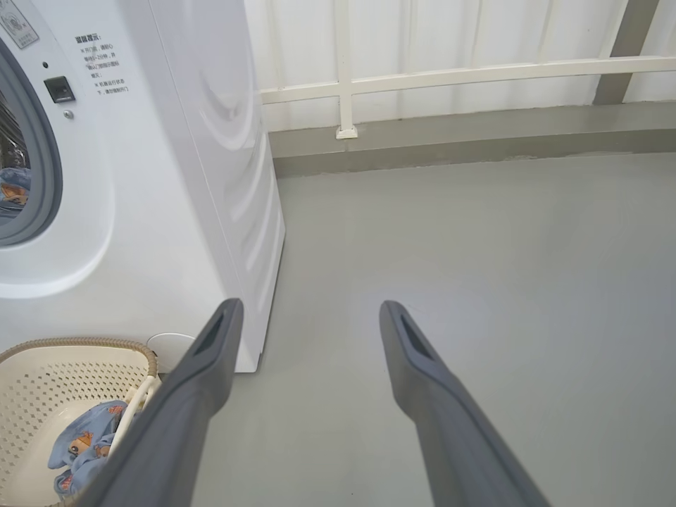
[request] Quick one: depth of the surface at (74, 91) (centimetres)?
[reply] Close to 29 cm.
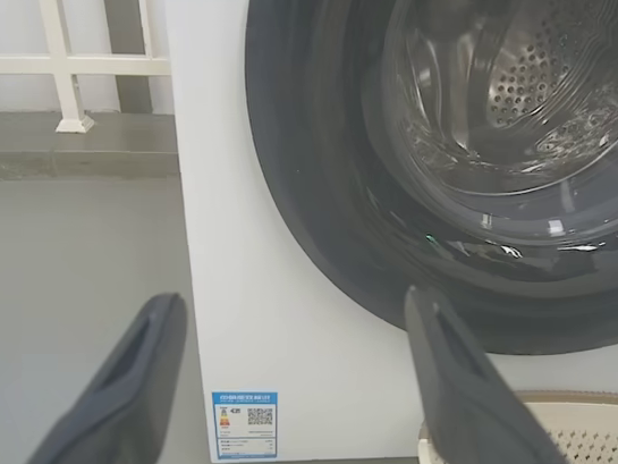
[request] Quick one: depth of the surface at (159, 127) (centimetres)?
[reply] Close to 114 cm.
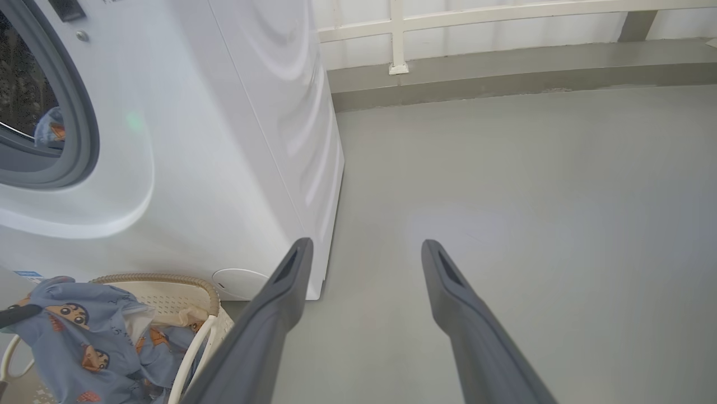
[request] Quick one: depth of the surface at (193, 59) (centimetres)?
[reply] Close to 20 cm.
